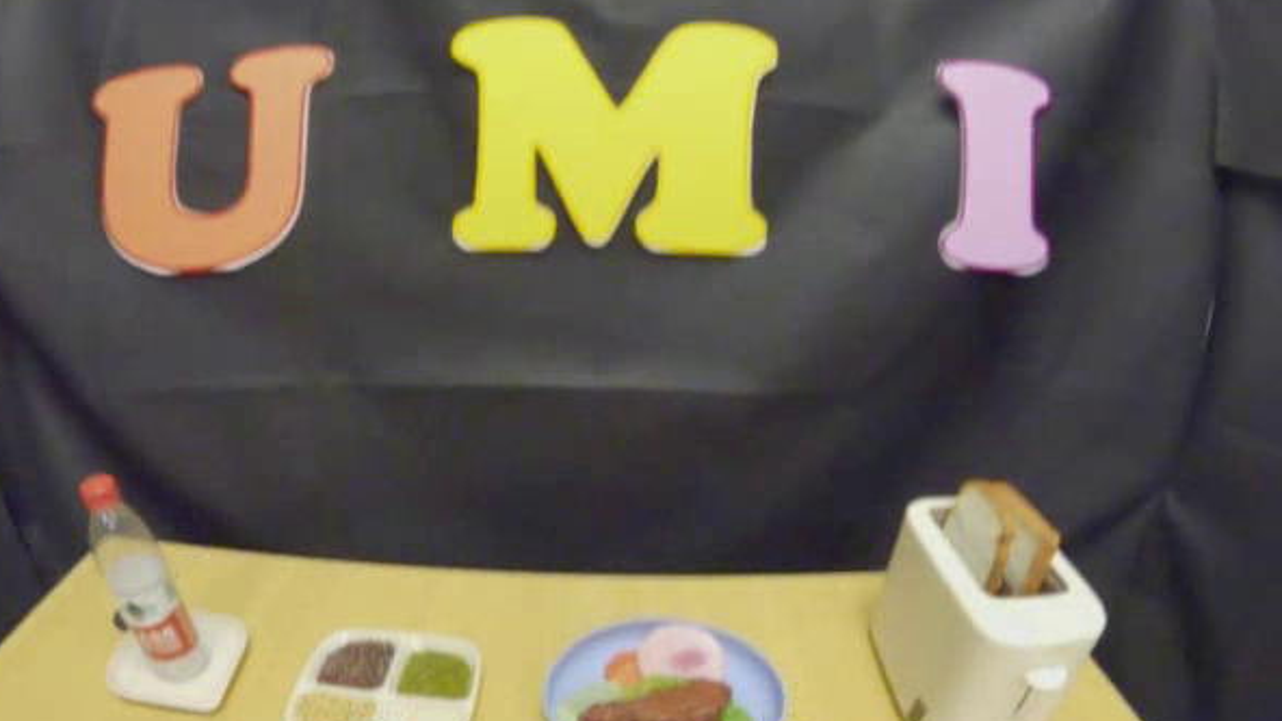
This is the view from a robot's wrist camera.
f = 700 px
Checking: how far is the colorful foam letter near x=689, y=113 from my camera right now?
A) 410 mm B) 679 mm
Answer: B
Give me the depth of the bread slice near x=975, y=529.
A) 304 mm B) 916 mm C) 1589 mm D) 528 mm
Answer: D
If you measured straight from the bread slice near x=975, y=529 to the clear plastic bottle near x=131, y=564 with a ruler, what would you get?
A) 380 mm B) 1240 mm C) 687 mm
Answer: C
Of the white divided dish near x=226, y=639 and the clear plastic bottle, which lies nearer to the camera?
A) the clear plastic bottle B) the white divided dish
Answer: A
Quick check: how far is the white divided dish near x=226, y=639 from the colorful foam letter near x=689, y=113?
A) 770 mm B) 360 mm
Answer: A
